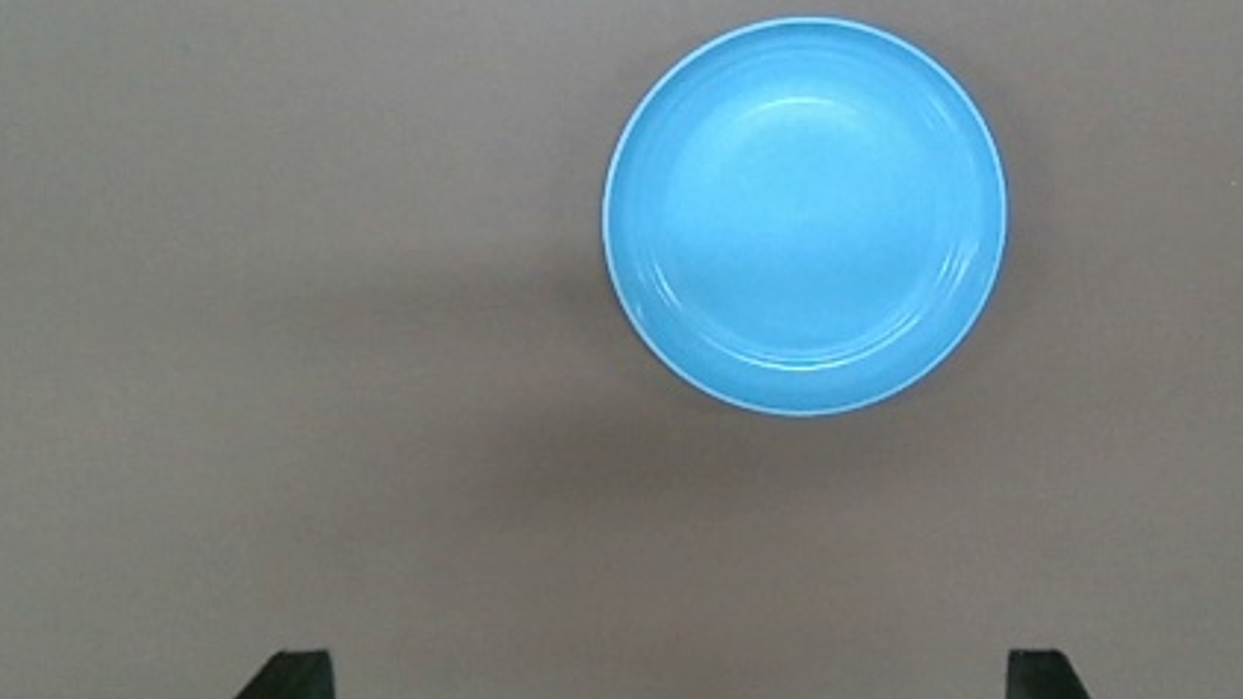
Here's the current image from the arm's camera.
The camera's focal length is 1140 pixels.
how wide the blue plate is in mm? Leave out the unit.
196
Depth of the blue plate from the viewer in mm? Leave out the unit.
571
